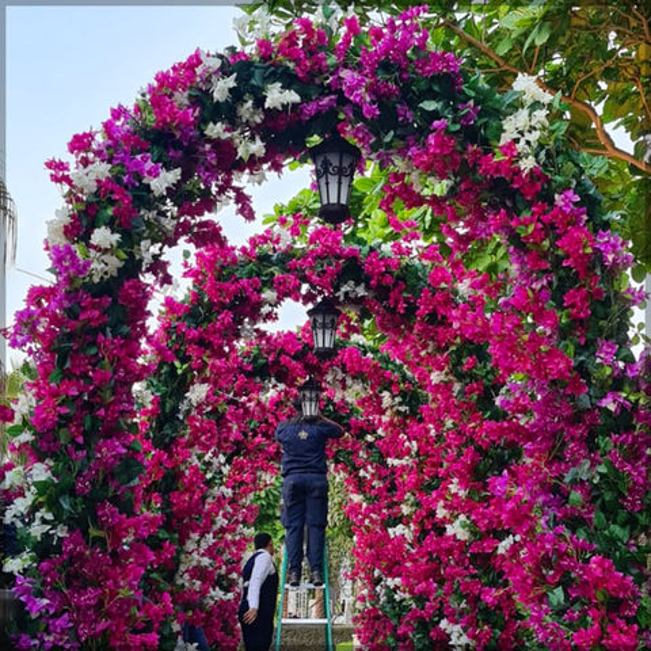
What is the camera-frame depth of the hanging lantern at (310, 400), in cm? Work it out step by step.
Opposite edges: (309, 377), (309, 419)
Physical size across the line of sight ≈ 41.0 cm
Apparent size = 419 − 377 = 42 px
Focal length ≈ 910 px
Depth = focal length × physical size ÷ apparent size = 910 × 41.0 ÷ 42 = 888.3 cm
